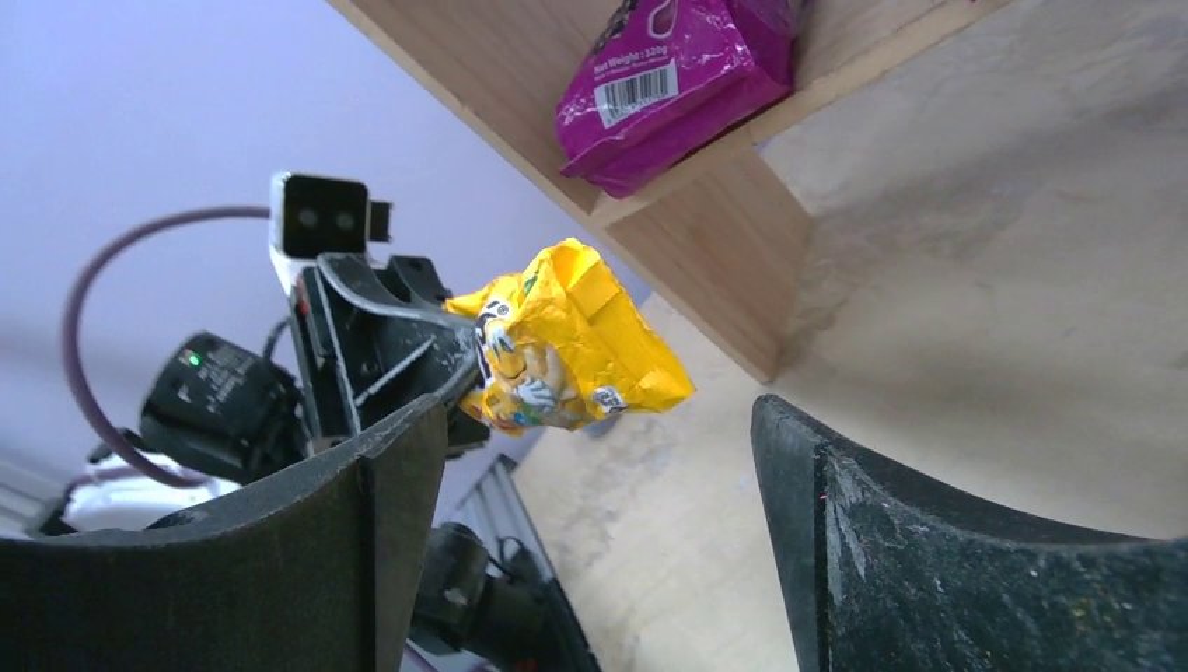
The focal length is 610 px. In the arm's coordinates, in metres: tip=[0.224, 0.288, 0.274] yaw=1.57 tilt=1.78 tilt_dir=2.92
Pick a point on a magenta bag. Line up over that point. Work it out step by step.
Magenta bag: pixel (687, 66)
Spot straight below the gripper: (598, 408)
Gap right in the image: about 0.061 m
Gap up in the image: about 0.212 m
Image right, in the arm's axes = (cos(yaw), sin(yaw)) = (cos(1.57), sin(1.57)) = (0.001, 1.000)
Image up, in the arm's axes = (-sin(yaw), cos(yaw)) = (-1.000, 0.001)
Move = gap right * image right + gap up * image up = 0.061 * (0.001, 1.000) + 0.212 * (-1.000, 0.001) = (-0.212, 0.061) m
New position = tip + move = (0.224, 0.288) + (-0.212, 0.061) = (0.012, 0.349) m
Length of the move = sqrt((-0.212)^2 + 0.061^2) = 0.221 m
Lined up before the move (within 0.02 m)? 0.221 >= 0.02, so no
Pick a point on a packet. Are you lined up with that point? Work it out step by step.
Packet: pixel (575, 363)
Spot straight below the gripper: (598, 408)
Gap right in the image: about 0.005 m (measured in the arm's xy plane; from this camera angle, the point appears left of the landing spot)
Gap up in the image: about 0.001 m
Image right, in the arm's axes = (cos(yaw), sin(yaw)) = (cos(1.57), sin(1.57)) = (0.001, 1.000)
Image up, in the arm's axes = (-sin(yaw), cos(yaw)) = (-1.000, 0.001)
Move = gap right * image right + gap up * image up = 0.005 * (0.001, 1.000) + 0.001 * (-1.000, 0.001) = (-0.001, 0.005) m
New position = tip + move = (0.224, 0.288) + (-0.001, 0.005) = (0.223, 0.293) m
Length of the move = sqrt((-0.001)^2 + 0.005^2) = 0.005 m
Lined up (within 0.02 m)? 0.005 < 0.02, so yes
